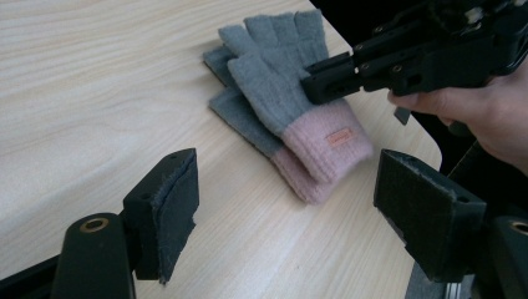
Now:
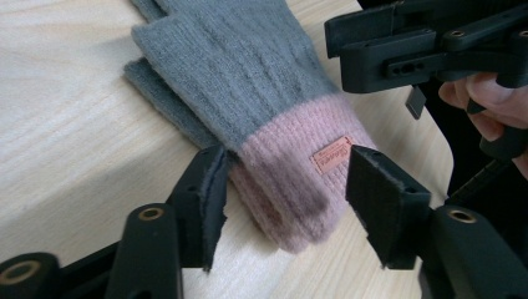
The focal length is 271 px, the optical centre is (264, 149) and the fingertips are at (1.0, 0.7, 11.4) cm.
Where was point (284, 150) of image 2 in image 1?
[309, 132]
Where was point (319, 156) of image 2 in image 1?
[330, 138]
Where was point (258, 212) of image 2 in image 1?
[292, 179]
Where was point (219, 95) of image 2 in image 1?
[272, 103]
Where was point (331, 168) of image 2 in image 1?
[338, 145]
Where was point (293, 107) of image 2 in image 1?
[314, 108]
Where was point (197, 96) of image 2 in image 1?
[261, 104]
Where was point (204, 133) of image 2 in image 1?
[258, 132]
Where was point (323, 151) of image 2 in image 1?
[333, 135]
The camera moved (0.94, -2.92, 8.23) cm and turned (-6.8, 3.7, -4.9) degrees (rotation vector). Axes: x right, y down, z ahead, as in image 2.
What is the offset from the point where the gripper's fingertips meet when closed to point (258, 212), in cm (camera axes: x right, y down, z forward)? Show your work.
Match in image 1: (292, 179)
Lens distortion: small
Without the rotation = (292, 179) rotated by (6.8, -3.7, 4.9) degrees = (273, 148)
Disparity in y = 148 − 212 = -64 px
Pixels from centre = 148 − 149 = -1 px
Depth = (focal length × move down − pixels from centre × move ahead) ÷ disparity = (271 × (-2.92) − (-1) × 8.23) ÷ (-64) = (-791.32 − (-8.23)) ÷ (-64) = -783.09 ÷ (-64) = 12.2 cm
Right of the camera = (x − centre x) × depth ÷ focal length = (258 − 264) × 12.2 ÷ 271 = -0.3 cm
Down from the camera = (y − centre y) × depth ÷ focal length = (212 − 149) × 12.2 ÷ 271 = 2.8 cm
From the fingertips = (right, down, depth) − fingertips = (-0.3, 2.8, 12.2) − (1.0, 0.7, 11.4) = (-1.3, 2.1, 0.8) cm
Is that point where the fingertips would close? no
